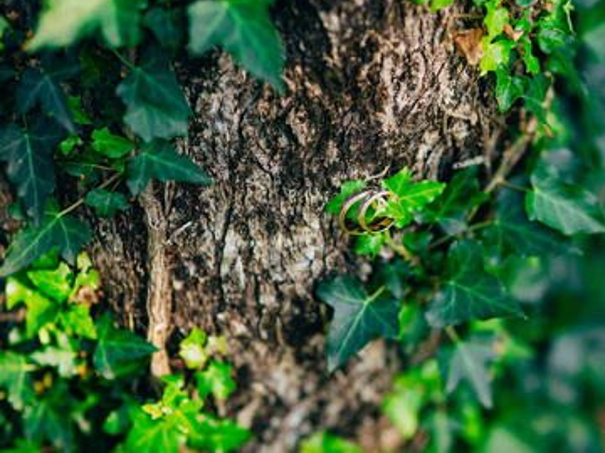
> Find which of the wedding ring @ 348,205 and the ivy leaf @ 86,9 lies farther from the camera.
the wedding ring
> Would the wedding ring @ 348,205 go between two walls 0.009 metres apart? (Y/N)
N
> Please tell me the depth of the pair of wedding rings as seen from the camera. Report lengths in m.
0.291 metres
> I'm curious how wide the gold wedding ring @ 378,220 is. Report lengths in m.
0.020 metres
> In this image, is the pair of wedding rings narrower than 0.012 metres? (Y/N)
N
